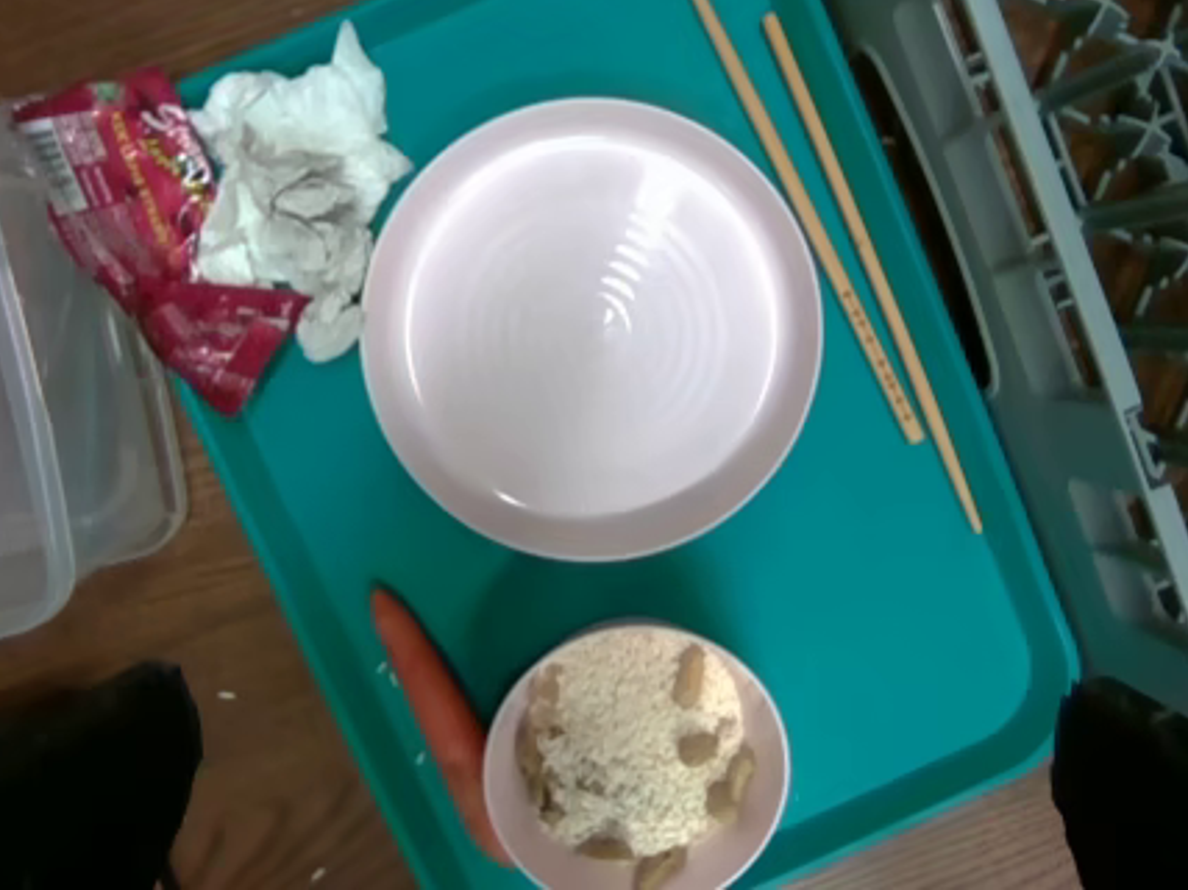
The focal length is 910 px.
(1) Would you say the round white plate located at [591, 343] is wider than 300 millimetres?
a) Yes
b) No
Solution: b
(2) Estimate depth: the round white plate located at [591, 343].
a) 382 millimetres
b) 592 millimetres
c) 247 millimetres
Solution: a
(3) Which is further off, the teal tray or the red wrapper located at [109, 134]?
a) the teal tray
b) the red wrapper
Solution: a
